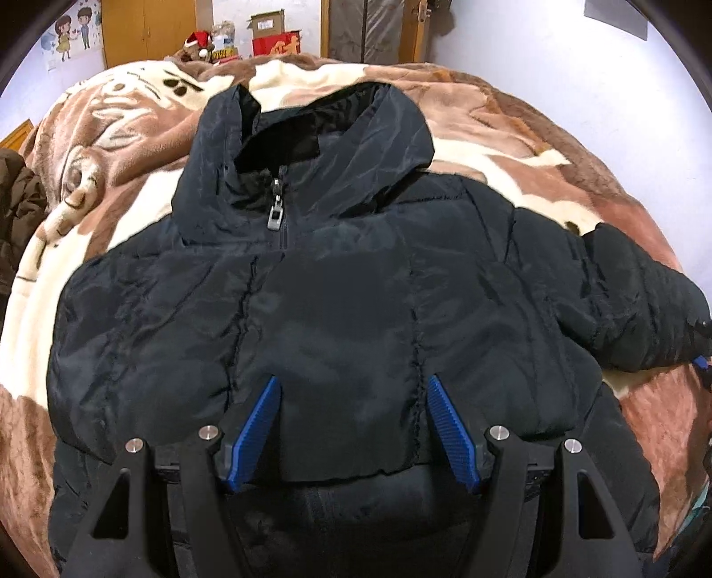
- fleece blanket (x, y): x=512, y=133
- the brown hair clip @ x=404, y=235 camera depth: Not visible
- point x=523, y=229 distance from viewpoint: 8.3in
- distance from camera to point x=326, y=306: 5.9in
